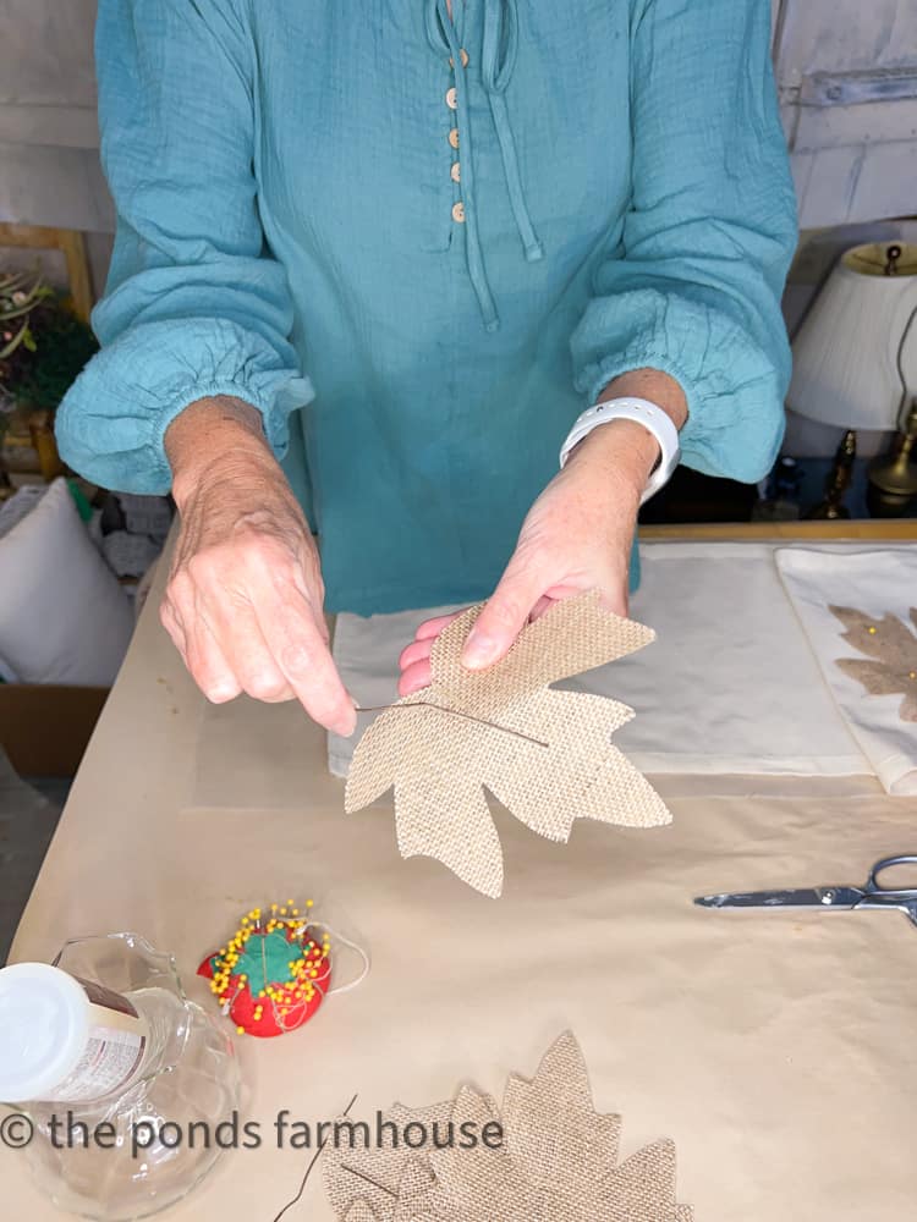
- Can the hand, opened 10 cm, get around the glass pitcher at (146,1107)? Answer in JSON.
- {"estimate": false}
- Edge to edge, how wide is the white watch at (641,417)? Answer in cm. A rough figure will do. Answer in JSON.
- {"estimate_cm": 6}
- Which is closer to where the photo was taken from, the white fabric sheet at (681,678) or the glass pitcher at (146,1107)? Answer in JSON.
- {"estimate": "glass pitcher"}
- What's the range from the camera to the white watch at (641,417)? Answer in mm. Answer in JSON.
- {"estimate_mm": 921}
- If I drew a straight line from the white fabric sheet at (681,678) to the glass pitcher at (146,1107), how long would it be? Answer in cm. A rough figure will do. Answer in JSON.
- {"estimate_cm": 49}
